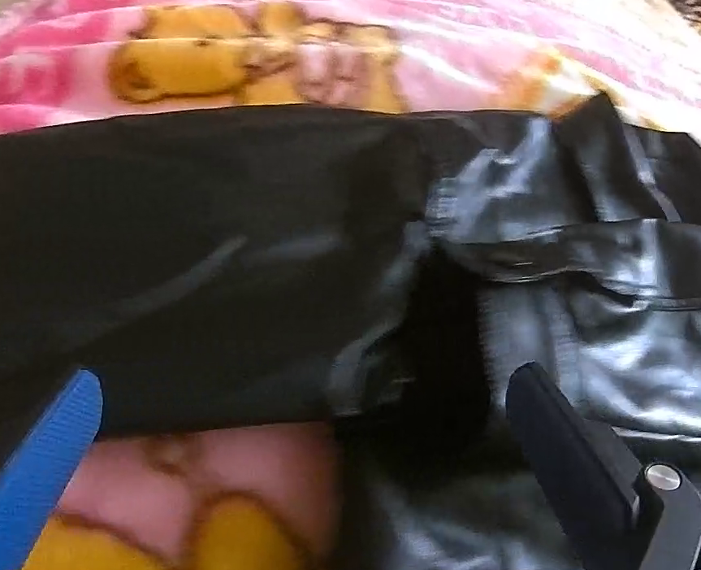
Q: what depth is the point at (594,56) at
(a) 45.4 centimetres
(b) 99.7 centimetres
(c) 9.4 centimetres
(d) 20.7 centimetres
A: a
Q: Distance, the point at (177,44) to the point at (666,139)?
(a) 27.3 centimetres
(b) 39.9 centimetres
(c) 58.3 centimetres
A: b
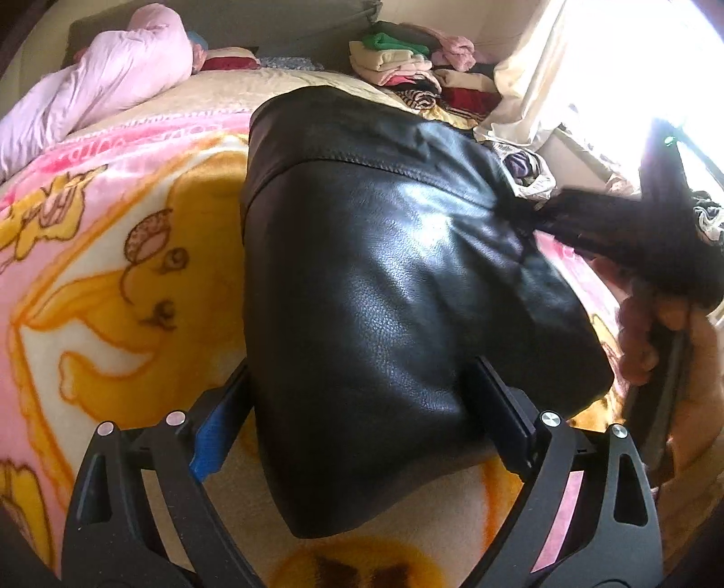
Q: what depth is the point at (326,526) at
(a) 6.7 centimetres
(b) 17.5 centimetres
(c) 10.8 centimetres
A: a
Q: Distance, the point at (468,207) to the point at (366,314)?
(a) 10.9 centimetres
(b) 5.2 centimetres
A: a
